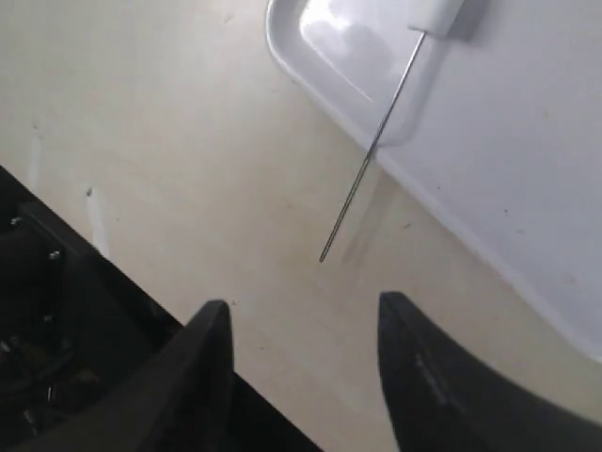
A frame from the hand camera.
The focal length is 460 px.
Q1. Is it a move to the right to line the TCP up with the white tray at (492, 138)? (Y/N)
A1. Y

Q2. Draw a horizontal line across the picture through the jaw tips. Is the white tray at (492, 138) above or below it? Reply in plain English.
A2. In the picture, the white tray at (492, 138) is above the jaw tips.

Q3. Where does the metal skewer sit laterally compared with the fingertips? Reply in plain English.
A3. Approximately 6.0 cm to the right.

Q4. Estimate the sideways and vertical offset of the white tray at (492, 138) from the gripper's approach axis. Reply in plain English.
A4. Go 8.7 cm to the right and 2.9 cm up.

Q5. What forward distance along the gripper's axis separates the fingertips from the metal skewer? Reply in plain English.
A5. 13.8 cm ahead.

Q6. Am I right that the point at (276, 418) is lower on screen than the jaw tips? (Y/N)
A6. Y.

